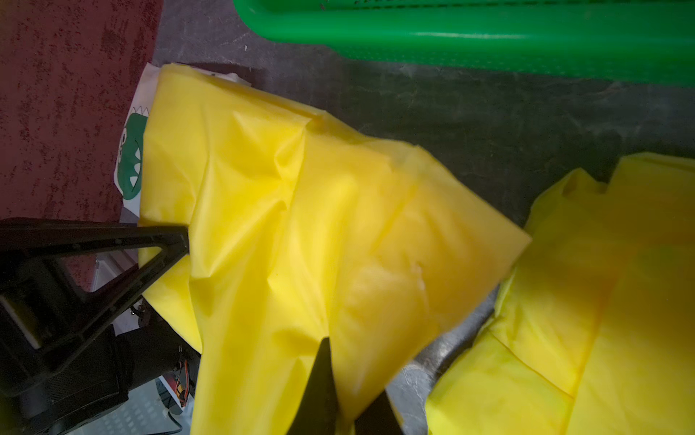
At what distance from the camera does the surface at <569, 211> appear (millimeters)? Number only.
142
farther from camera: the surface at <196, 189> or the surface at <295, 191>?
surface at <196, 189>
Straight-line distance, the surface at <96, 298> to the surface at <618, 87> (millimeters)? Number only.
326
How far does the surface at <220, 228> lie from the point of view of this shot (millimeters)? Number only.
134
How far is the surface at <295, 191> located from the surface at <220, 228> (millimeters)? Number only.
53
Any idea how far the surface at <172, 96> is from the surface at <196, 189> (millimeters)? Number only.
49
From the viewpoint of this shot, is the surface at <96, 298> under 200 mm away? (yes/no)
yes
